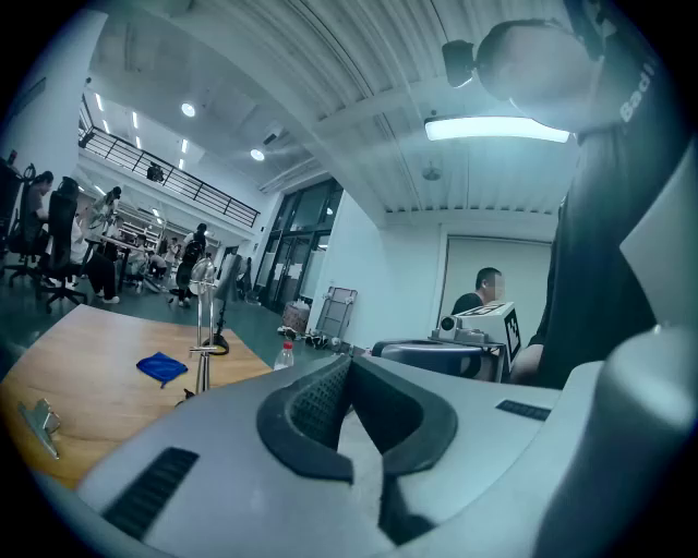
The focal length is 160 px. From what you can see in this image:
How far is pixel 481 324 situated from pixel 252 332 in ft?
10.026

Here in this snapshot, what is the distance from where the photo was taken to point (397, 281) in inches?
102.15

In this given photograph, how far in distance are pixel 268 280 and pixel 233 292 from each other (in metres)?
4.354

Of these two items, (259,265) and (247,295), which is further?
(259,265)

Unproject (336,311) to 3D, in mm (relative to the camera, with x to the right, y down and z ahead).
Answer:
(-224, 623, 2951)

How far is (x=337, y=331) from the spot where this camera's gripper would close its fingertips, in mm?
2845

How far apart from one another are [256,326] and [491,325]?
134.61 inches

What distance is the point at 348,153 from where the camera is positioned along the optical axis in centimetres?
171.1

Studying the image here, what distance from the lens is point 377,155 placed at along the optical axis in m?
1.676

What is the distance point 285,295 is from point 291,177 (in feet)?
12.531

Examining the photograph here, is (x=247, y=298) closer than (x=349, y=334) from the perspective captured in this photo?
No

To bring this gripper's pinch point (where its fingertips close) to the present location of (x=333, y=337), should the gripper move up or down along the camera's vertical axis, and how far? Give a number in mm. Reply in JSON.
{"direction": "down", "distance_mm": 996}

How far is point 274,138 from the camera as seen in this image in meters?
3.428

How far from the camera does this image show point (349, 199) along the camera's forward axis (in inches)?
140.75

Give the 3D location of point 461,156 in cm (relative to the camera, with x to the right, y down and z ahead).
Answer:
(121.8, -130.4, 132.8)

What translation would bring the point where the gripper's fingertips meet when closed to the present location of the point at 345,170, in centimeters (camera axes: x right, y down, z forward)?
(-5.2, -137.7, 172.4)

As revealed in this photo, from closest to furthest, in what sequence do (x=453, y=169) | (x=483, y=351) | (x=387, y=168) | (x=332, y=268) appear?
(x=483, y=351), (x=453, y=169), (x=387, y=168), (x=332, y=268)

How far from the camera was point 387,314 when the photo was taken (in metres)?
2.539

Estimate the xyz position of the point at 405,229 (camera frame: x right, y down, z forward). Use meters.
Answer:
(0.986, -0.836, 2.736)

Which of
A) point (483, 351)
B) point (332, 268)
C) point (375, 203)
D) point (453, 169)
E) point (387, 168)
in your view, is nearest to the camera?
point (483, 351)

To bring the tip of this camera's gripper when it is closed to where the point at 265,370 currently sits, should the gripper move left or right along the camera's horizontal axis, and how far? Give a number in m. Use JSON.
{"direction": "left", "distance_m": 0.406}

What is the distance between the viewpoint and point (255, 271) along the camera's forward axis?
198.06 inches

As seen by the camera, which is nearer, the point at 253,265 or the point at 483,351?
the point at 483,351

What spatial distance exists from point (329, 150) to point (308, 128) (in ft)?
1.166

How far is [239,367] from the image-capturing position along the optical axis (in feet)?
1.999

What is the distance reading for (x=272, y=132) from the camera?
3203 millimetres

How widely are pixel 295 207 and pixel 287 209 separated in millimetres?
394
